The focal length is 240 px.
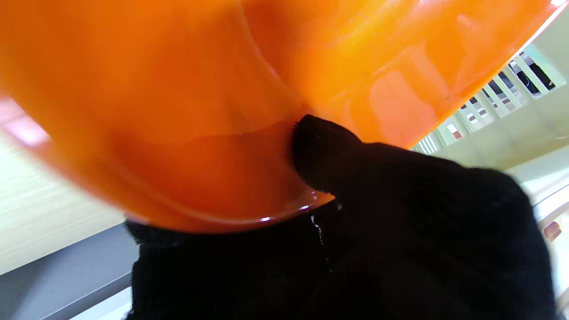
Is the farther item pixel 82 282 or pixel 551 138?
pixel 82 282

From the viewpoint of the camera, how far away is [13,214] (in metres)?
0.265

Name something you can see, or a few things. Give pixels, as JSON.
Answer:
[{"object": "bowl", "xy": [223, 102]}]

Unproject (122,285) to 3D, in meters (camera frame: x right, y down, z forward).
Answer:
(-0.302, 0.233, 0.439)

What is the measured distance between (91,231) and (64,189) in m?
0.208

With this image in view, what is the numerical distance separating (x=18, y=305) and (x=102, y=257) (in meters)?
0.142

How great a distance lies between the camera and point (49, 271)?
1.414 ft

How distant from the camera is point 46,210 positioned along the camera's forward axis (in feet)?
0.960

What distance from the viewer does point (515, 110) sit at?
16.6cm

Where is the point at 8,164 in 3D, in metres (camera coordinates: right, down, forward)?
(-0.233, 0.005, 0.198)

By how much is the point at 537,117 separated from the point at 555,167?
35mm

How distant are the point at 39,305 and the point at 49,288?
2.7cm

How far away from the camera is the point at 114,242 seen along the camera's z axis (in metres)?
0.464

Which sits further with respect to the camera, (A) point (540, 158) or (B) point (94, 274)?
(B) point (94, 274)

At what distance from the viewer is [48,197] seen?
268 mm

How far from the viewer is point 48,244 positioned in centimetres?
38.8

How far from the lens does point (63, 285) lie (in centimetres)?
42.5

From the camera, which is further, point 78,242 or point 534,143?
point 78,242
